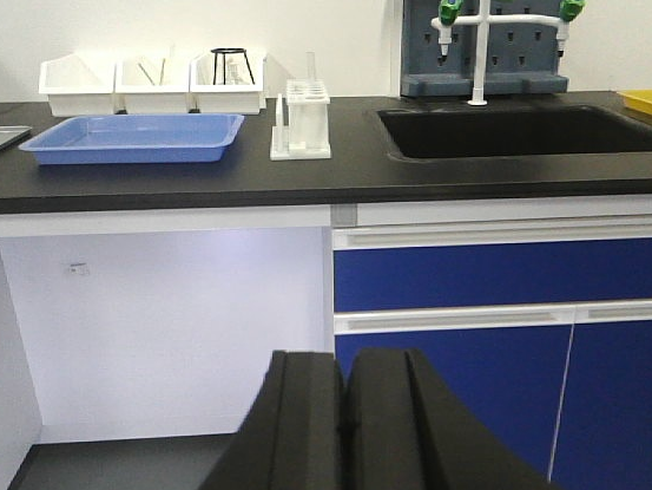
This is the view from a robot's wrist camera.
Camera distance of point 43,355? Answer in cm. Approx. 133.7cm.
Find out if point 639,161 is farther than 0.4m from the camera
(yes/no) Yes.
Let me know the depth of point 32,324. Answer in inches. Approx. 51.3in.
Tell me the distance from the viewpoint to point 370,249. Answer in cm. Approx. 87.6cm.
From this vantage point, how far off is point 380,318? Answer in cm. Approx. 91.8cm.
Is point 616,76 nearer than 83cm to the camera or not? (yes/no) No.
